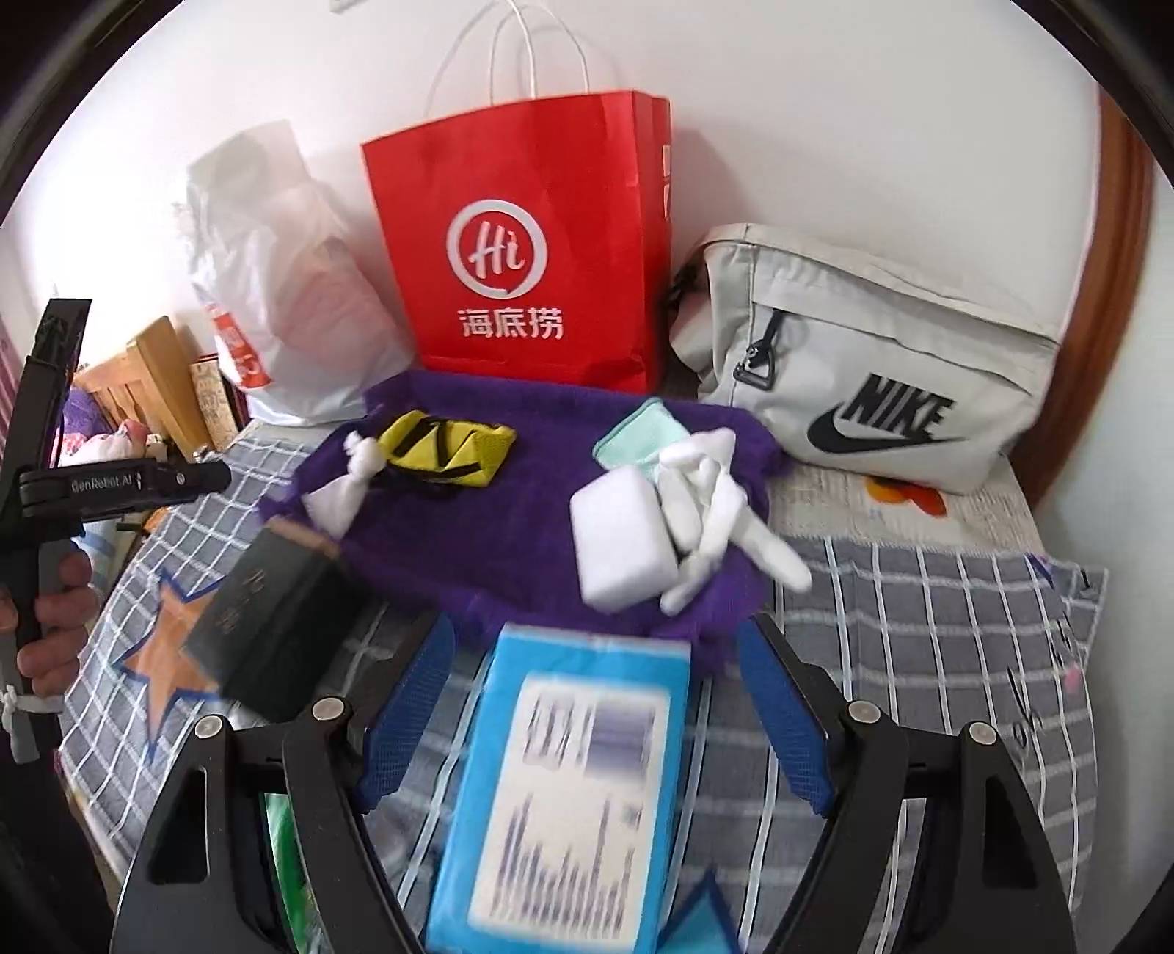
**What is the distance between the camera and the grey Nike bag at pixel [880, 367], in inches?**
Maybe 10.7 in.

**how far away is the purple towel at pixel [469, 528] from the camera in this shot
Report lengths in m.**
Approximately 0.314 m.

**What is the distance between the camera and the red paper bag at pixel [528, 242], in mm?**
About 294 mm.

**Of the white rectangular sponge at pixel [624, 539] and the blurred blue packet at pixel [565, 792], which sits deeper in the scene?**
That would be the white rectangular sponge.

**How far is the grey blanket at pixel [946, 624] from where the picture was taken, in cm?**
Close to 23.8 cm.

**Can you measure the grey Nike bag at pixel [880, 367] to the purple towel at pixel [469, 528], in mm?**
Estimated: 321 mm.

